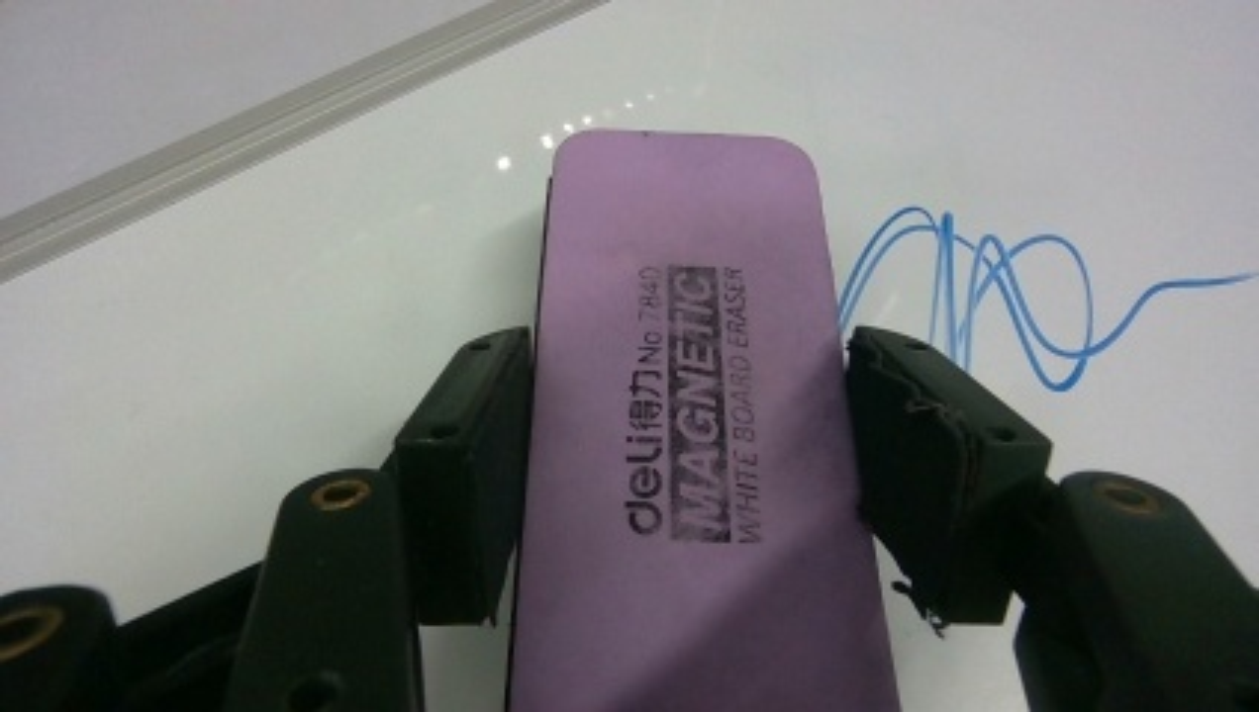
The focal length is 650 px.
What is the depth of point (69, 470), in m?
0.127
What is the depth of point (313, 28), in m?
0.194
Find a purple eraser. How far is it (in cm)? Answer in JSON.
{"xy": [702, 606], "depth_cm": 7.8}
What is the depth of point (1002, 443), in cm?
6.6
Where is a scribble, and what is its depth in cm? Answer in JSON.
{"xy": [910, 223], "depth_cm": 15.3}
